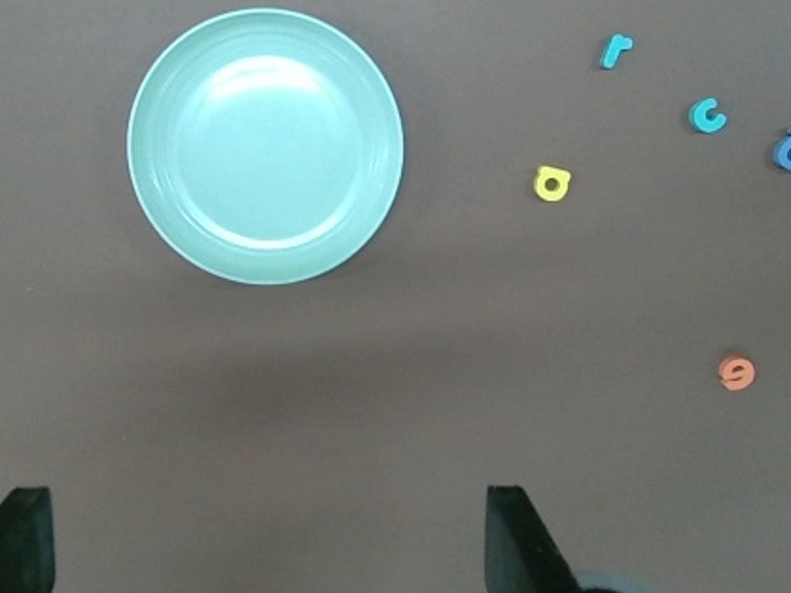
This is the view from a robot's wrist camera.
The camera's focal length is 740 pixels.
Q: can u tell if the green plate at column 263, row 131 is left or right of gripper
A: Left
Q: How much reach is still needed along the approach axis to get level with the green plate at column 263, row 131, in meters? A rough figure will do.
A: About 0.39 meters
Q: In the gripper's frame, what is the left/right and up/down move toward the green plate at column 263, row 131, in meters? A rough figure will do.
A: Left 0.03 meters / up 0.10 meters
